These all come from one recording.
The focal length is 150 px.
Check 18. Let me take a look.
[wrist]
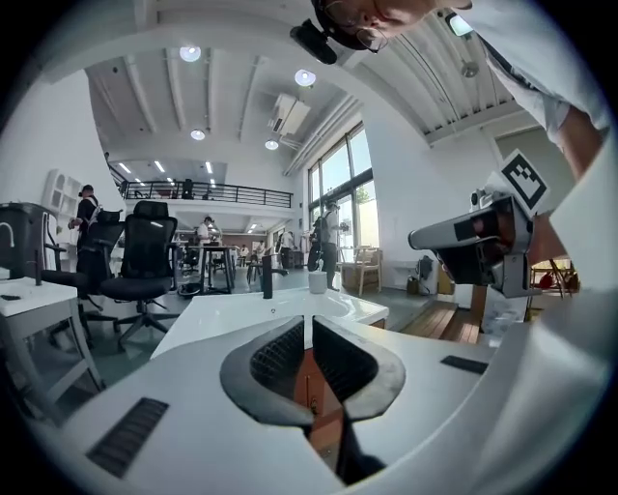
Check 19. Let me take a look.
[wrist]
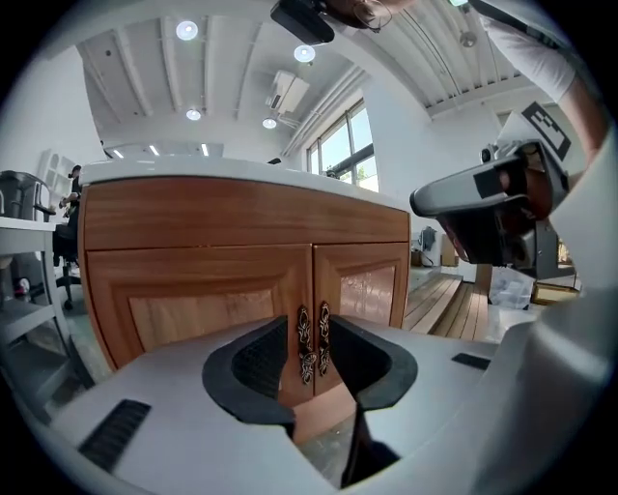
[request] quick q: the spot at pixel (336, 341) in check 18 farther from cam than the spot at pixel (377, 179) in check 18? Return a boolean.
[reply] false
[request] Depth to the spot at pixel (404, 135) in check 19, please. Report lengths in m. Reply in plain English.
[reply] The depth of the spot at pixel (404, 135) in check 19 is 1.54 meters.
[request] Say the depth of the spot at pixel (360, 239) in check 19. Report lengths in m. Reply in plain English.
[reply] The distance between the lens and the spot at pixel (360, 239) in check 19 is 0.22 meters.
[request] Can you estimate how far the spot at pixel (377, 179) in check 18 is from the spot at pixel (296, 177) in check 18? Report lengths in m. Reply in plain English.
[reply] Going straight from the spot at pixel (296, 177) in check 18 to the spot at pixel (377, 179) in check 18 covers 3.55 meters.
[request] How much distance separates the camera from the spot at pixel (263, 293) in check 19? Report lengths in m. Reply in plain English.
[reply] The spot at pixel (263, 293) in check 19 lies at roughly 0.15 meters from the camera.
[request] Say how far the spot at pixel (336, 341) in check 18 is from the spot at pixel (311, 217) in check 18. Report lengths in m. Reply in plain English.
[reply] Measured point to point, the spot at pixel (336, 341) in check 18 and the spot at pixel (311, 217) in check 18 are 4.63 meters apart.
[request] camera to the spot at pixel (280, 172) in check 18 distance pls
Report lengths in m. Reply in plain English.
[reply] The camera sees the spot at pixel (280, 172) in check 18 at a depth of 4.82 meters.
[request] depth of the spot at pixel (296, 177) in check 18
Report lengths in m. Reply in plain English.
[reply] The camera's distance to the spot at pixel (296, 177) in check 18 comes out to 4.96 meters.
